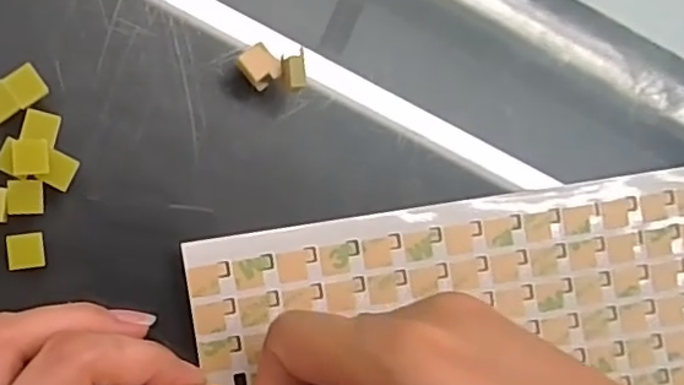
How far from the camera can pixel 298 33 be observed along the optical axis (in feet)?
3.520

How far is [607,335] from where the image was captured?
0.263 m

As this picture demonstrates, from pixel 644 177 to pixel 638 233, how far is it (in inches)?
1.05

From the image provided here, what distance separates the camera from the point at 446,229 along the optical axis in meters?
0.247

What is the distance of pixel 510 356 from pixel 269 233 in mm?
83

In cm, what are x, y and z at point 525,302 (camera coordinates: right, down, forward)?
(5.9, 3.7, 25.4)

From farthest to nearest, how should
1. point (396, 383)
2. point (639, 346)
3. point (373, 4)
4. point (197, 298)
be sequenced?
point (373, 4)
point (639, 346)
point (197, 298)
point (396, 383)

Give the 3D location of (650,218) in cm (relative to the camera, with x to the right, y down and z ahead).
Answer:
(10.4, 0.9, 27.1)

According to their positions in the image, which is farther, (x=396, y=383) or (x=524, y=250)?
(x=524, y=250)

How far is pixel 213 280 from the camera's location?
0.217m

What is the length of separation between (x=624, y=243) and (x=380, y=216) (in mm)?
89

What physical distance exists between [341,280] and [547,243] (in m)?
0.074

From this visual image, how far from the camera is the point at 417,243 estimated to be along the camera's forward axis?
0.242m

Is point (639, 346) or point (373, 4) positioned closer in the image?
point (639, 346)

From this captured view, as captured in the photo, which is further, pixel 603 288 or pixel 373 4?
pixel 373 4

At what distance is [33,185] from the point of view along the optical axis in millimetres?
197

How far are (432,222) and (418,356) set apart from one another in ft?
0.267

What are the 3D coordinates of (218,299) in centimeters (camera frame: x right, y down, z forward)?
(-3.9, 3.4, 21.7)

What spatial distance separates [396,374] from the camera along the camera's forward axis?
0.166 metres

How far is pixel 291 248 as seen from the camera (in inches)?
8.94

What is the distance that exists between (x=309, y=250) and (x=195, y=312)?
4.2 centimetres

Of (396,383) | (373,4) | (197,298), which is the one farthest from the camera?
(373,4)

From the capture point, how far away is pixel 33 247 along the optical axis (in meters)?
0.197
